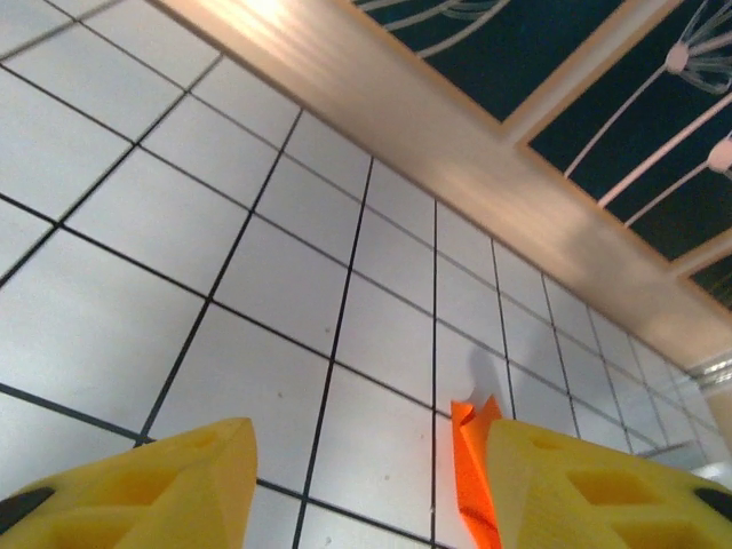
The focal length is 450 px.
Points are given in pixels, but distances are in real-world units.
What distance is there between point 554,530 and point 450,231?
1.672 feet

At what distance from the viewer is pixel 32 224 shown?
0.866 feet

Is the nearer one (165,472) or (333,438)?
(165,472)

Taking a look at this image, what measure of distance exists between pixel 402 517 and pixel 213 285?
0.662ft

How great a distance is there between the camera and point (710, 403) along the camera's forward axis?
79.8 cm

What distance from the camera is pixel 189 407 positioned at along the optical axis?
25.8cm

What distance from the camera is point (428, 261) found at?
492 millimetres

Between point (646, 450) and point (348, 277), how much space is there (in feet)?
1.433

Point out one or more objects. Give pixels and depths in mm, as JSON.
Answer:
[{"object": "paper plane", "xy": [470, 470], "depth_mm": 344}, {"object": "back wall", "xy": [458, 132], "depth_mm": 556}]

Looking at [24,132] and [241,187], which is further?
[241,187]

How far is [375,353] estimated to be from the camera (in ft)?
1.210

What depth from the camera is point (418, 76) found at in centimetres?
51.6

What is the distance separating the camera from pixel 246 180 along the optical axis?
1.300 feet

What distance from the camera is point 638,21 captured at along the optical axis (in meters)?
0.461

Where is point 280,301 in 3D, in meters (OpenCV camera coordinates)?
(-0.063, 0.018, 0.342)

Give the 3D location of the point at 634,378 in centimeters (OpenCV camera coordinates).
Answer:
(38.5, 14.4, 63.9)

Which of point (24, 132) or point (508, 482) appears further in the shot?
point (24, 132)

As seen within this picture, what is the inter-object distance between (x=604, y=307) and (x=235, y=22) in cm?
65.7
